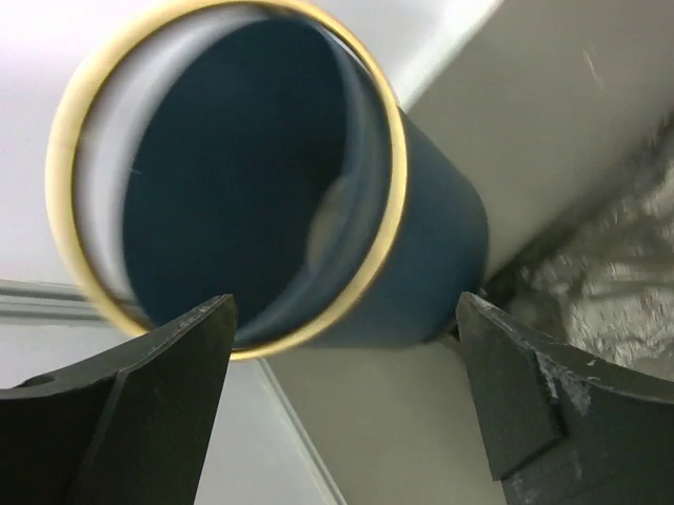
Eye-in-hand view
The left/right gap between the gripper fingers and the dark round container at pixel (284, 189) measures six centimetres to the left.
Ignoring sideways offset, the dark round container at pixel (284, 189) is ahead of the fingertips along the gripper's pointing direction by twenty-four centimetres.
